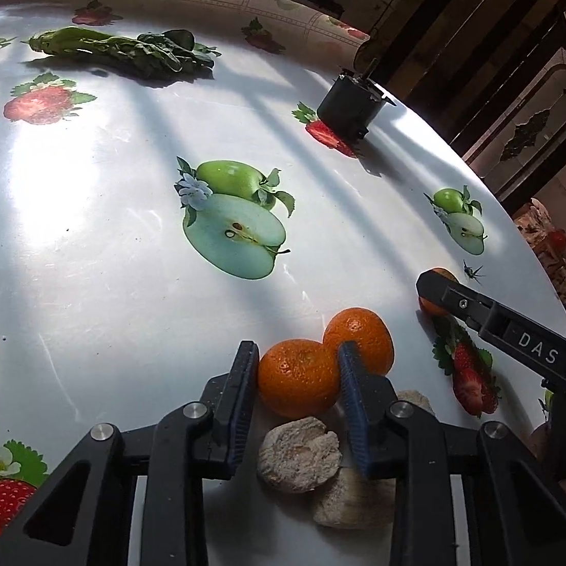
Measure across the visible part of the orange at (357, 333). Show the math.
True size ≈ 3.3 cm
Edge pixels: (331, 318), (393, 354)
Size in pixels = √((393 − 331)² + (354 − 318)²) = 72 px
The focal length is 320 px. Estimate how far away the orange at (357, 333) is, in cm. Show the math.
Depth = focal length × true size ÷ size in pixels = 320 × 3.3 ÷ 72 = 14.7 cm
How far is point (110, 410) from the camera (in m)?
0.09
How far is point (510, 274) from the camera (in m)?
0.29
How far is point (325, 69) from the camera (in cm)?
46.6
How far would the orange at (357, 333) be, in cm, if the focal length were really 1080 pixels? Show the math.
Depth = focal length × true size ÷ size in pixels = 1080 × 3.3 ÷ 72 = 49.5 cm
